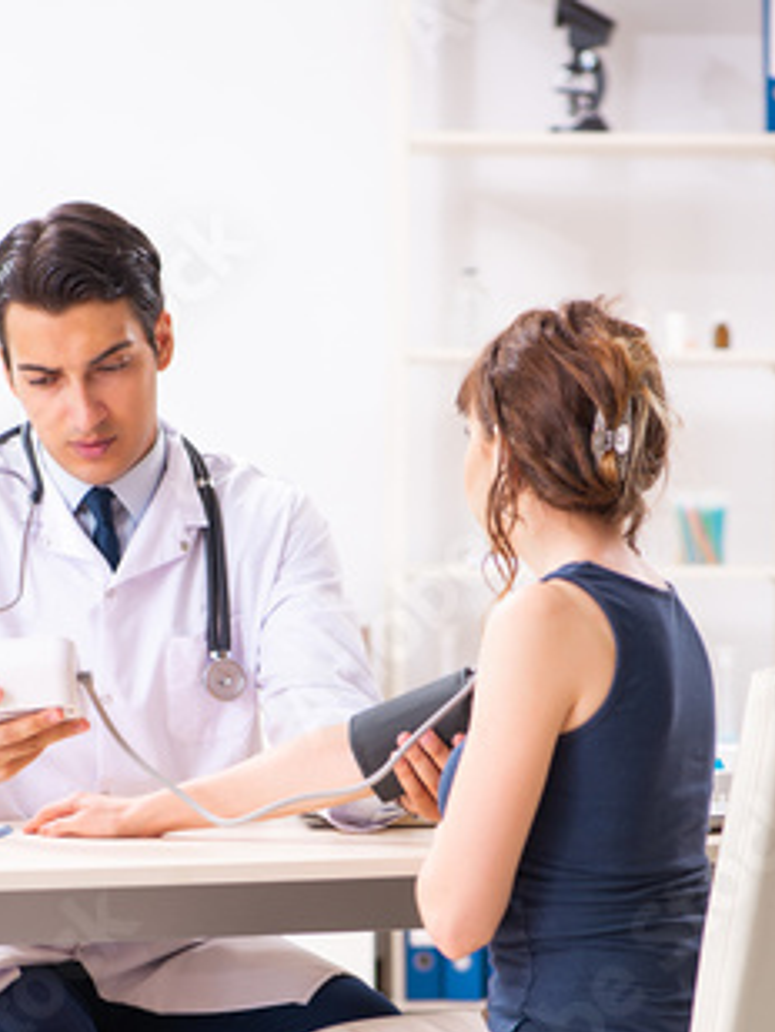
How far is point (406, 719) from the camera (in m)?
3.70
